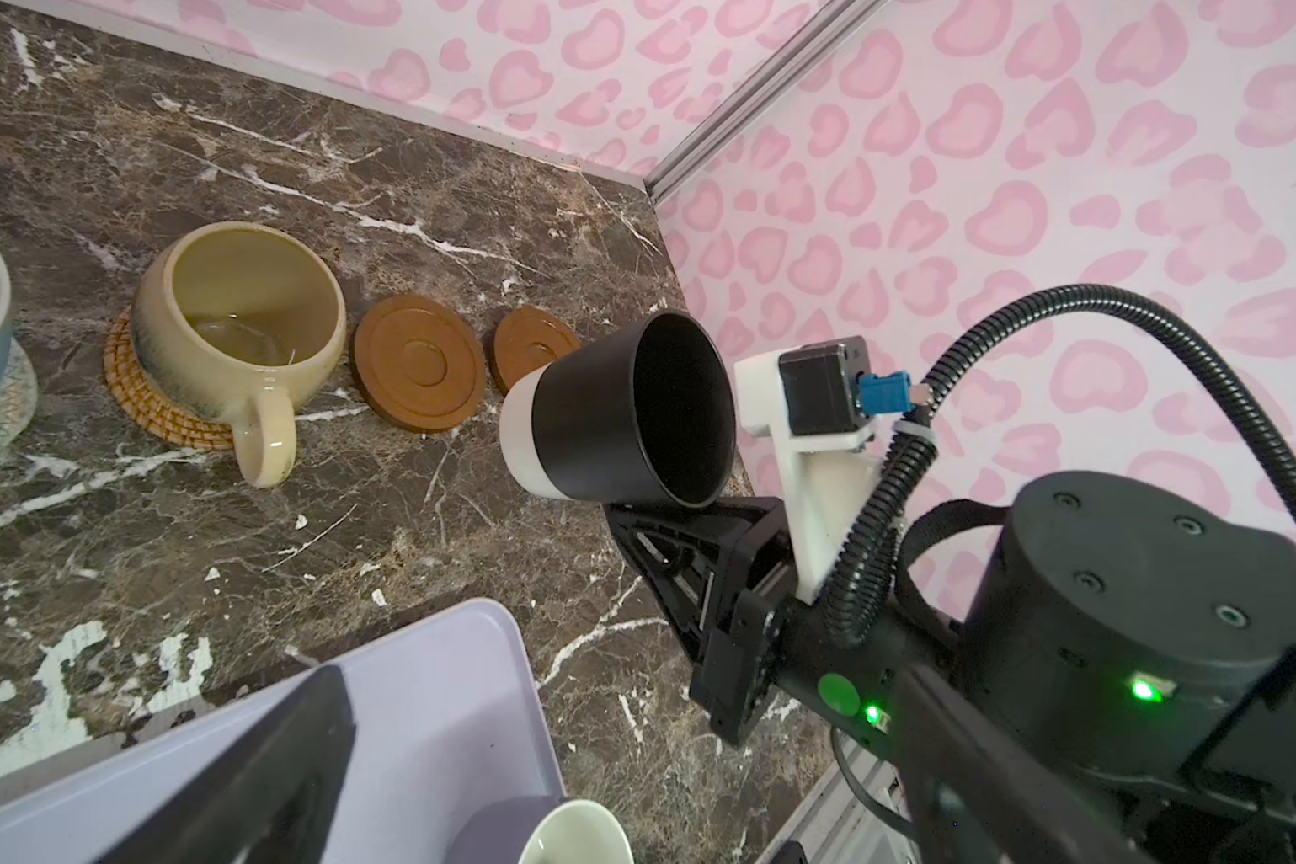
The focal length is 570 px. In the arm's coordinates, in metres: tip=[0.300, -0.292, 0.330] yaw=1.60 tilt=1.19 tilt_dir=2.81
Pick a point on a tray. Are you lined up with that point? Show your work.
Tray: at (442, 711)
Spot straight below the gripper: (202, 760)
Gap right in the picture: about 0.127 m
Gap up in the picture: about 0.026 m
Picture right, in the arm's axes = (cos(yaw), sin(yaw)) = (cos(1.60), sin(1.60)) = (-0.029, 1.000)
Picture up, in the arm's axes = (-sin(yaw), cos(yaw)) = (-1.000, -0.029)
Move = gap right * picture right + gap up * picture up = 0.127 * (-0.029, 1.000) + 0.026 * (-1.000, -0.029) = (-0.030, 0.126) m
Target = tip + move = (0.300, -0.292) + (-0.030, 0.126) = (0.270, -0.166) m
Distance to move = sqrt((-0.030)^2 + 0.126^2) = 0.130 m
Lined up (within 0.02 m)? 0.130 >= 0.02, so no
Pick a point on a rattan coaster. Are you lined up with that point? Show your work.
Rattan coaster: at (135, 395)
Spot straight below the gripper: (202, 760)
Gap right in the picture: about -0.091 m
Gap up in the picture: about 0.167 m
Picture right, in the arm's axes = (cos(yaw), sin(yaw)) = (cos(1.60), sin(1.60)) = (-0.029, 1.000)
Picture up, in the arm's axes = (-sin(yaw), cos(yaw)) = (-1.000, -0.029)
Move = gap right * picture right + gap up * picture up = -0.091 * (-0.029, 1.000) + 0.167 * (-1.000, -0.029) = (-0.164, -0.096) m
Target = tip + move = (0.300, -0.292) + (-0.164, -0.096) = (0.136, -0.388) m
Distance to move = sqrt((-0.164)^2 + (-0.096)^2) = 0.190 m
Lined up (within 0.02 m)? 0.190 >= 0.02, so no
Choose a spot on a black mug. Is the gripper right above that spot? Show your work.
Black mug: at (621, 416)
Spot straight below the gripper: (202, 760)
Gap right in the picture: about 0.072 m
Gap up in the picture: about 0.110 m
Picture right, in the arm's axes = (cos(yaw), sin(yaw)) = (cos(1.60), sin(1.60)) = (-0.029, 1.000)
Picture up, in the arm's axes = (-sin(yaw), cos(yaw)) = (-1.000, -0.029)
Move = gap right * picture right + gap up * picture up = 0.072 * (-0.029, 1.000) + 0.110 * (-1.000, -0.029) = (-0.112, 0.069) m
Target = tip + move = (0.300, -0.292) + (-0.112, 0.069) = (0.188, -0.223) m
Distance to move = sqrt((-0.112)^2 + 0.069^2) = 0.132 m
Lined up (within 0.02 m)? 0.132 >= 0.02, so no
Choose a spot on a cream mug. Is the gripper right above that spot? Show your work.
Cream mug: at (240, 317)
Spot straight below the gripper: (202, 760)
Gap right in the picture: about -0.059 m (measured parallel to the ground, though from here the point appears right of the landing spot)
Gap up in the picture: about 0.229 m
Picture right, in the arm's axes = (cos(yaw), sin(yaw)) = (cos(1.60), sin(1.60)) = (-0.029, 1.000)
Picture up, in the arm's axes = (-sin(yaw), cos(yaw)) = (-1.000, -0.029)
Move = gap right * picture right + gap up * picture up = -0.059 * (-0.029, 1.000) + 0.229 * (-1.000, -0.029) = (-0.227, -0.066) m
Target = tip + move = (0.300, -0.292) + (-0.227, -0.066) = (0.073, -0.358) m
Distance to move = sqrt((-0.227)^2 + (-0.066)^2) = 0.236 m
Lined up (within 0.02 m)? 0.236 >= 0.02, so no
